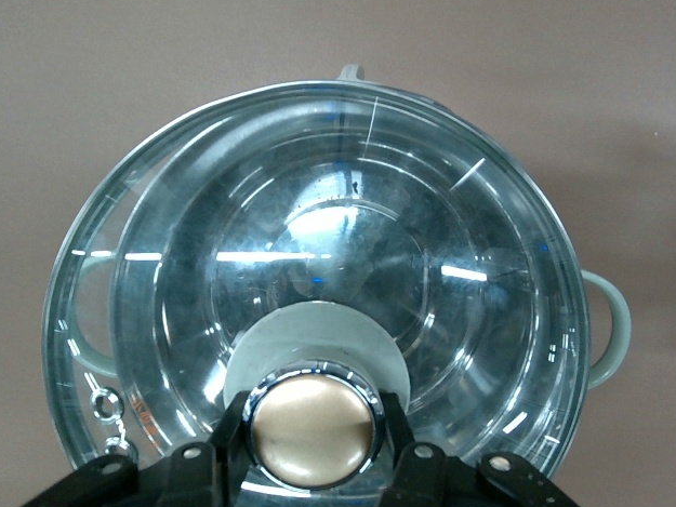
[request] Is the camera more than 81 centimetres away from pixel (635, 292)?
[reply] No.
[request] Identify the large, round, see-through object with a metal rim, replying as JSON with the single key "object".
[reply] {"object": "glass lid"}
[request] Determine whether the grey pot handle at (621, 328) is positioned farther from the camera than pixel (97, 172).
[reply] No.
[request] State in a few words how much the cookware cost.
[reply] Can't tell from the photo.
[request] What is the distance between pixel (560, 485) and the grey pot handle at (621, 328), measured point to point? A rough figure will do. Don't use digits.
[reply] Twenty-two centimetres.
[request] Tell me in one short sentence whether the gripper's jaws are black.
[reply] Yes, the gripper's jaws are black.
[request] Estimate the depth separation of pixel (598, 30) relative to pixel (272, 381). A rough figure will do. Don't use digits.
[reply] Eighteen centimetres.
